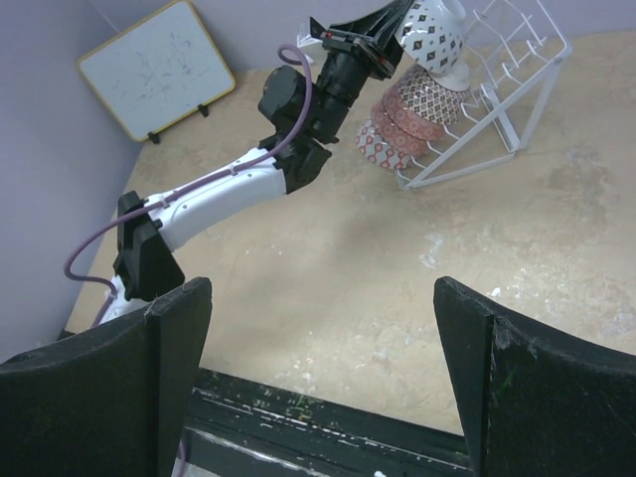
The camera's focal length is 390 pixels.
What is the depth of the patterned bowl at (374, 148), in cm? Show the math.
Physical size ≈ 9.7 cm
Edge pixels: (359, 129), (401, 168)
Size in pixels = √((401 − 359)² + (168 − 129)²) = 57 px
Depth = focal length × physical size / size in pixels = 390 × 9.7 / 57 = 66.4 cm
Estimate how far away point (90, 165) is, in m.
0.913
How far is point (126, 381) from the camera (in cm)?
9.0
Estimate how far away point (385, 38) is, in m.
0.481
